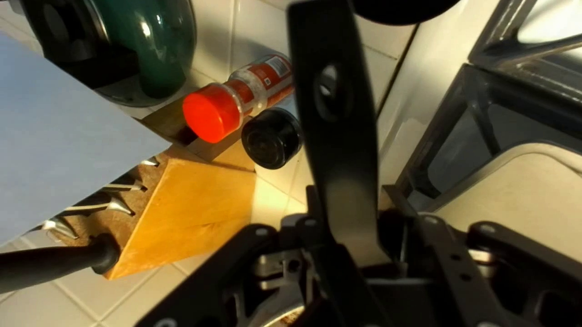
**Question:** Which object has the greater depth, the black-capped bottle @ x=271, y=137 or the wooden knife block @ x=200, y=209?
**Answer:** That's the wooden knife block.

**Question:** Which object has the greater depth, the red-capped bottle @ x=213, y=114 or point x=318, y=287?
**Answer:** That's the red-capped bottle @ x=213, y=114.

**Question:** Which object has the greater depth, point x=540, y=56 or point x=55, y=15?
**Answer:** That's point x=55, y=15.

**Question:** Which object has the greater depth, point x=456, y=289 or point x=198, y=156?
**Answer:** That's point x=198, y=156.

